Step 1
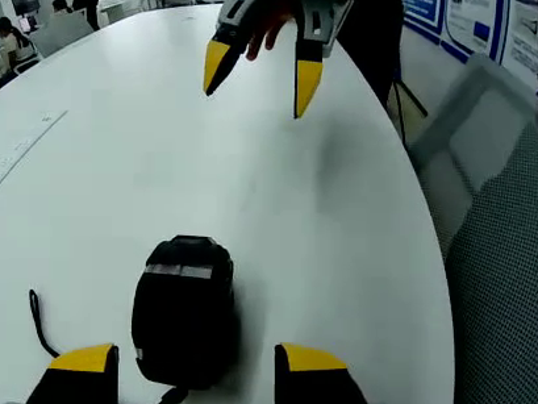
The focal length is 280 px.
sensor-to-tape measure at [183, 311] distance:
0.12 m
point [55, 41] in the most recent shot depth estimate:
0.92 m
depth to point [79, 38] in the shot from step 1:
1.06 m
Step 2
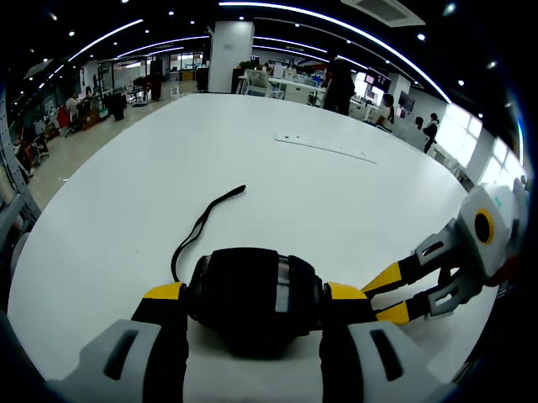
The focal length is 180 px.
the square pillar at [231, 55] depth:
3.74 m
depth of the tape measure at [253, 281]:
0.08 m
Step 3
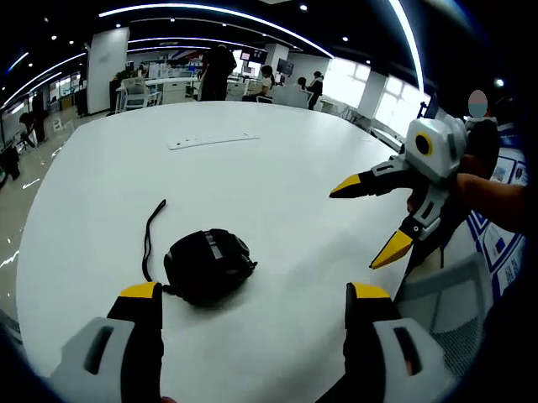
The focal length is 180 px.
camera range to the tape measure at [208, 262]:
0.14 m
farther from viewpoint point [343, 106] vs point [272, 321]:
point [343, 106]
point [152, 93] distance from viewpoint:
2.18 m
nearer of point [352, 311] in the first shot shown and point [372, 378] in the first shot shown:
point [372, 378] in the first shot shown
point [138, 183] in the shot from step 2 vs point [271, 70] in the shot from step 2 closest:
point [138, 183] in the shot from step 2
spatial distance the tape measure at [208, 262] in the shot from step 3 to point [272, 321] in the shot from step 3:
0.11 m
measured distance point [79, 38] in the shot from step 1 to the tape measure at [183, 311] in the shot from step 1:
1.64 m
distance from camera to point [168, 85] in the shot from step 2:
4.12 m
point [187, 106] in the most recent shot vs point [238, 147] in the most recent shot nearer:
point [238, 147] in the most recent shot
